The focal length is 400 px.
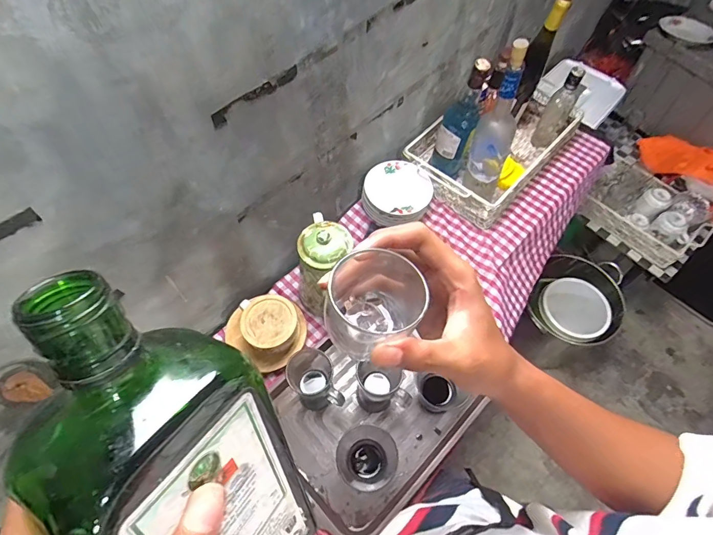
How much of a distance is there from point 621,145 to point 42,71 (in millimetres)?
1806

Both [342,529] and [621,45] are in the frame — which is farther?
[621,45]

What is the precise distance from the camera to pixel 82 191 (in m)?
0.442

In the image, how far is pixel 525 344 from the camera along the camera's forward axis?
1567mm

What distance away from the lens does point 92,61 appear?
375 millimetres

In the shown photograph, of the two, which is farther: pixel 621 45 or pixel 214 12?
pixel 621 45

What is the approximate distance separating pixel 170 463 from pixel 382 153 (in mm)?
864

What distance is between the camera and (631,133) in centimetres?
151.0

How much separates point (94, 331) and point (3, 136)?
1.141ft

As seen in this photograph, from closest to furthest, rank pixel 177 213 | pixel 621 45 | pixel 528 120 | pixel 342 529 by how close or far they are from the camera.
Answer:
pixel 177 213 < pixel 342 529 < pixel 528 120 < pixel 621 45

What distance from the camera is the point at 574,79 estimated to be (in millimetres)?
882

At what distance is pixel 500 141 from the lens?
0.765 metres

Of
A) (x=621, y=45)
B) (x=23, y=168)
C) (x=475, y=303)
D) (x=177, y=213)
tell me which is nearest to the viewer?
(x=475, y=303)

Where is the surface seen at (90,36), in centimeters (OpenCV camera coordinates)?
(-24.2, -21.0, 36.2)

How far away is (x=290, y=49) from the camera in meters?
0.543

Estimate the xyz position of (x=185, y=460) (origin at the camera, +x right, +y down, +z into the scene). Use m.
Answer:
(-0.065, 0.073, 0.151)

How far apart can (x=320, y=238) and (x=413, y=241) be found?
0.439 meters

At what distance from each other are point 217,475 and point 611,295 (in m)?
1.556

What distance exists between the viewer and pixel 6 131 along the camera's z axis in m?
0.358

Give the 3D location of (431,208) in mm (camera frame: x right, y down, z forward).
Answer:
(177, -139, 936)

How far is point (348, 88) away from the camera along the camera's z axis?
683 millimetres

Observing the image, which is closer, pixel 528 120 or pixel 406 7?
pixel 406 7
